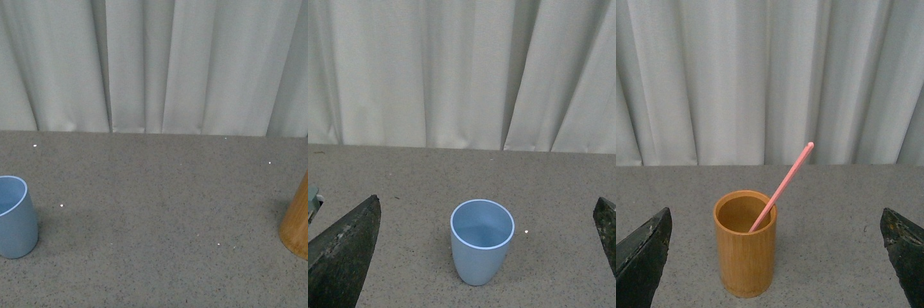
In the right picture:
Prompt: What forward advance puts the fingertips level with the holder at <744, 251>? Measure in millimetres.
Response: 132 millimeters

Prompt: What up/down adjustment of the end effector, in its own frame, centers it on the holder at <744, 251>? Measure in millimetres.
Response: down by 181 millimeters

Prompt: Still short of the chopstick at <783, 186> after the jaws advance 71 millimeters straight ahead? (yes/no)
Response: yes

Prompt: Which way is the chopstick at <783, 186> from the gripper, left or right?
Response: right

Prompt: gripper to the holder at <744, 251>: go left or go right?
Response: left

